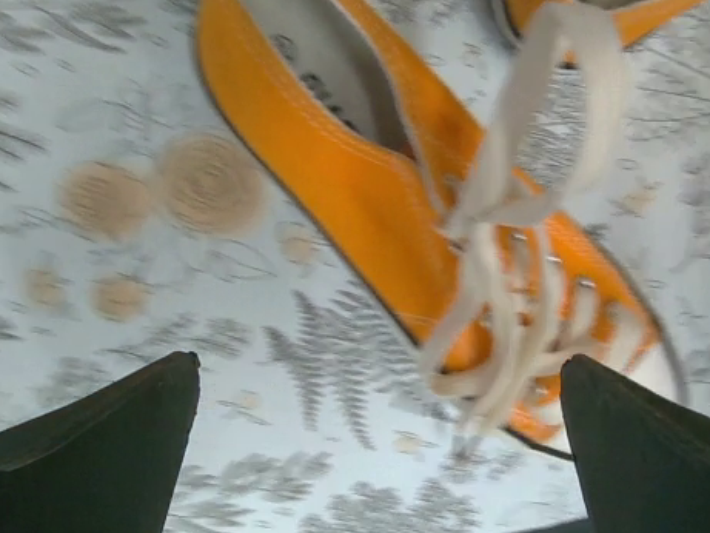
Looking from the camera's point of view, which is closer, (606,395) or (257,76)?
(606,395)

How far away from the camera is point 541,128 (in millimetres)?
254

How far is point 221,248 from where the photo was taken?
0.243 m

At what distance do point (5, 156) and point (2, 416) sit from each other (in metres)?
0.101

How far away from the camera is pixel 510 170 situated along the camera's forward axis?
0.527ft

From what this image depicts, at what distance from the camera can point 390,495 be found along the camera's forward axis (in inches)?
10.54

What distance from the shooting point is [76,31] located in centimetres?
22.6

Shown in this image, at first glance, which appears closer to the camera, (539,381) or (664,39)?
(539,381)

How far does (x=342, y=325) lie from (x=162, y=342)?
7.3 cm

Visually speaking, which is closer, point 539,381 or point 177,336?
point 539,381

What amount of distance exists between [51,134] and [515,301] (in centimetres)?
17.9

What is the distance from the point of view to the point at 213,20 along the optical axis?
8.19 inches

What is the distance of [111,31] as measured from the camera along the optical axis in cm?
22.7

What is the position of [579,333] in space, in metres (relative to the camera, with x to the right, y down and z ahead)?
(0.082, 0.025, 0.213)

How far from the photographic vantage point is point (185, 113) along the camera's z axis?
0.235m

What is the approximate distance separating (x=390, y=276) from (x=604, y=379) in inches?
3.98

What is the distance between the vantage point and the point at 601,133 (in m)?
0.130

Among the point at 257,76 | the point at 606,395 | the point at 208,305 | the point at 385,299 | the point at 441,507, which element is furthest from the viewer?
the point at 441,507

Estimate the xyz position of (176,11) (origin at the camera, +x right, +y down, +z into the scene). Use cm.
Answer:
(-6.6, -9.4, 22.9)

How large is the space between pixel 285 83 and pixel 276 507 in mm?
178

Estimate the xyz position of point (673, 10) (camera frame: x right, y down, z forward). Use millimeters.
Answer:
(106, -85, 194)

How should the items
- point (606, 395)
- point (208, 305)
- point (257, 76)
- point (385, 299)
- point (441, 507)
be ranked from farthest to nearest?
point (441, 507)
point (208, 305)
point (385, 299)
point (257, 76)
point (606, 395)

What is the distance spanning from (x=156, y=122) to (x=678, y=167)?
224mm
